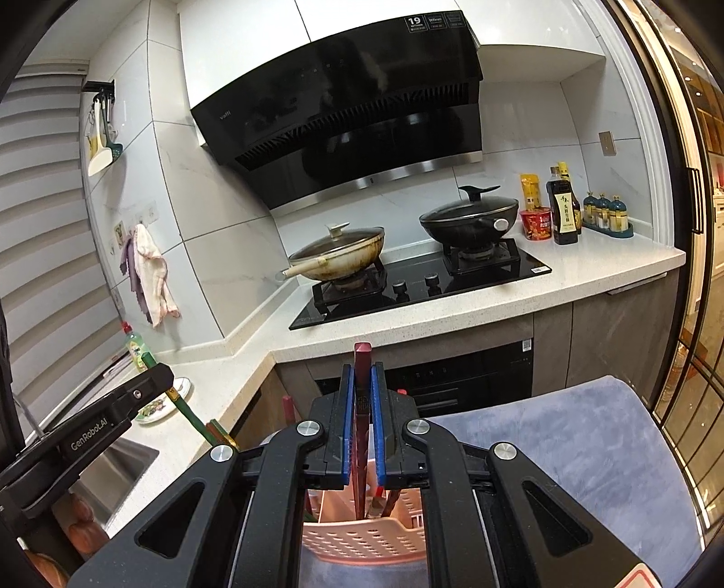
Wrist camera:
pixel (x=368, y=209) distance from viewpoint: 110.0 cm
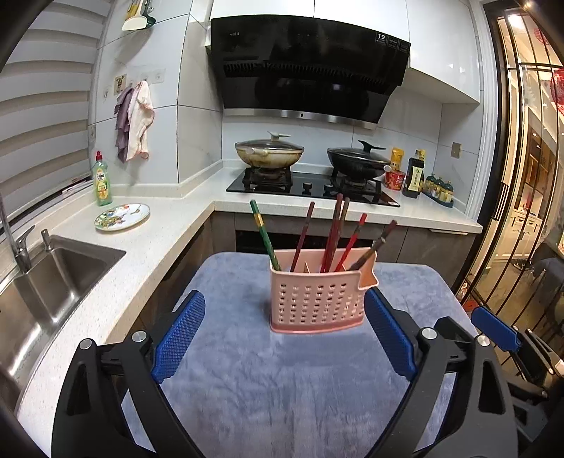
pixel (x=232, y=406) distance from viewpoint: 22.9 cm
